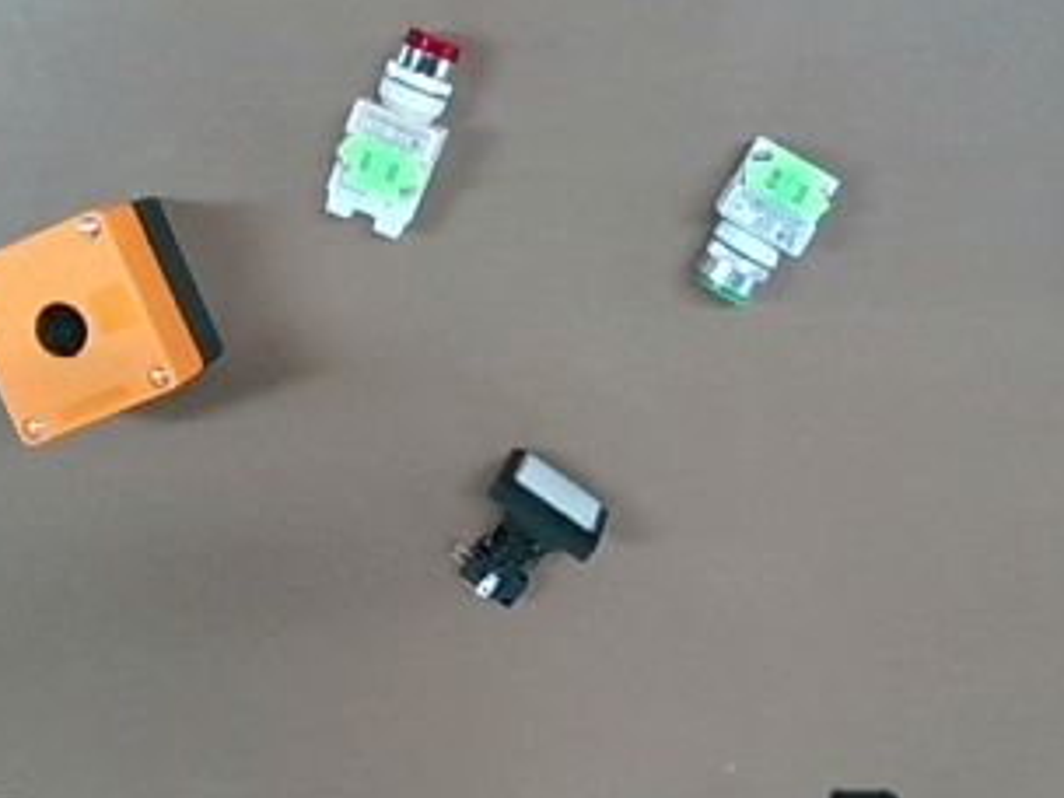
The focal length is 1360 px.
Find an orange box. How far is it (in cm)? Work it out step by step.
Pixel: (85, 316)
Endpoints: (47, 228), (124, 408)
Apparent size = √((124 - 47)² + (408 - 228)²) = 196 px
True size ≈ 7.6 cm
Distance = focal length · true size / apparent size = 1360 · 7.6 / 196 = 52.7 cm
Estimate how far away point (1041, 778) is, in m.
0.601
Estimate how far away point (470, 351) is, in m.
0.585
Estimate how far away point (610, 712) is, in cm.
61.1
